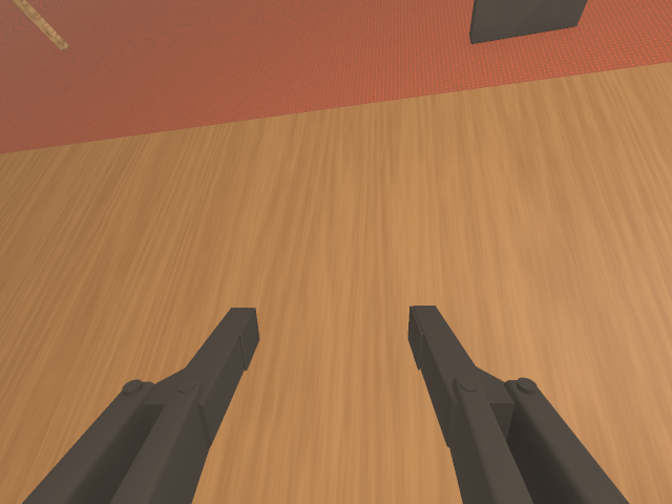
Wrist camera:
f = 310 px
the point at (495, 185) depth estimate (cm): 16
the point at (286, 67)-the point at (378, 148) closer to camera: point at (378, 148)
straight-line distance the point at (495, 185) to the point at (286, 67) (cm): 152
camera depth of the point at (174, 121) (cm): 142
more distant: the point at (86, 273) or the point at (456, 9): point at (456, 9)
the point at (394, 91) distance from viewpoint (cm): 118
